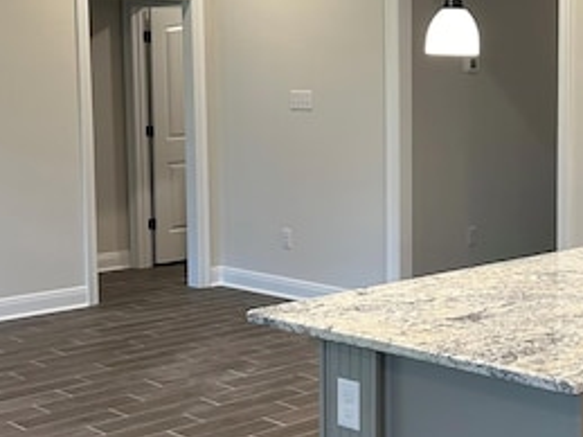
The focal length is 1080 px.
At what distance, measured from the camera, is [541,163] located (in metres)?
7.56

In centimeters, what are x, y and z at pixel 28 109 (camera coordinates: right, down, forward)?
(-161, -68, 684)

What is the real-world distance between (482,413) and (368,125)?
4.42m

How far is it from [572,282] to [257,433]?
189cm

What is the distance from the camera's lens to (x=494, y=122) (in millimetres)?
7272

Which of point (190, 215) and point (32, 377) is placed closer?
point (32, 377)

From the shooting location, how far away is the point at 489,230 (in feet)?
24.1

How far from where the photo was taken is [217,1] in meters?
7.63

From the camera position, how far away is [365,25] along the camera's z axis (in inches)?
259

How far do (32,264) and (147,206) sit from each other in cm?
183

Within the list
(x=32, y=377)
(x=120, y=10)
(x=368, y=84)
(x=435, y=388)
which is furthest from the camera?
(x=120, y=10)

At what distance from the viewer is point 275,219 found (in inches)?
291

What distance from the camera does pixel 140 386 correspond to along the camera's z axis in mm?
5338

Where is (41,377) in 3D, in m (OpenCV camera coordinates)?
(-1.23, 0.79, 5.56)

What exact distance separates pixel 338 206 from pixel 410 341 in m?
4.53

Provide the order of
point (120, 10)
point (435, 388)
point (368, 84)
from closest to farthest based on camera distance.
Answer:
point (435, 388) < point (368, 84) < point (120, 10)

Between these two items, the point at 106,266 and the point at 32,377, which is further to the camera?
the point at 106,266

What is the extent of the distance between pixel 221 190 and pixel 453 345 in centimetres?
548

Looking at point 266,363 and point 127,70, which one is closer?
point 266,363

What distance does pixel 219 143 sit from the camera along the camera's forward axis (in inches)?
304

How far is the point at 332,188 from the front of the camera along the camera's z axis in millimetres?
6946

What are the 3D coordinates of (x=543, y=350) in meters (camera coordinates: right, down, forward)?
(0.54, 0.28, 2.29)

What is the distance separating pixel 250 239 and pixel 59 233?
131cm
